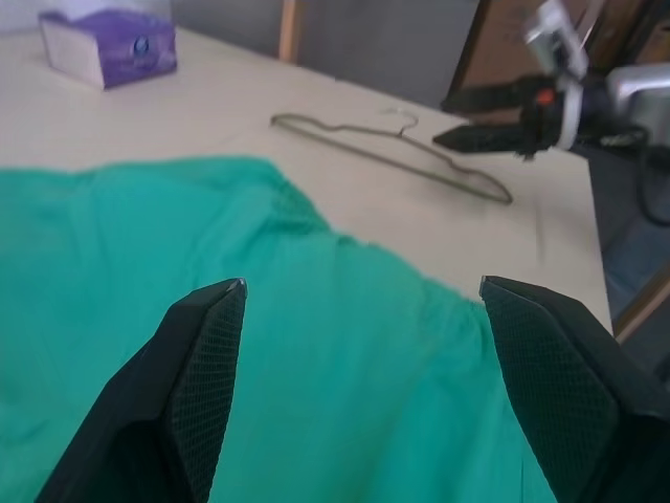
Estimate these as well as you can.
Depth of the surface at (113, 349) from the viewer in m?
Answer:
Approximately 0.20 meters.
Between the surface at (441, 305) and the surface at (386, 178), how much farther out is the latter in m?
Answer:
Just about 0.17 meters.
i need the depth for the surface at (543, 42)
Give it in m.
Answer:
I'd estimate 0.33 meters.
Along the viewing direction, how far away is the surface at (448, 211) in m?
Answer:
Roughly 0.39 meters from the viewpoint.
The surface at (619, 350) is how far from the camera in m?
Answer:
Depth: 0.07 meters.
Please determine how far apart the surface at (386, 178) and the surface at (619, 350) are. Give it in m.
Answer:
Straight line: 0.37 meters.
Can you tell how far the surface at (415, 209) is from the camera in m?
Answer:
That's 0.39 meters.
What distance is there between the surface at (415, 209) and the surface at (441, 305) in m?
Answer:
0.15 meters
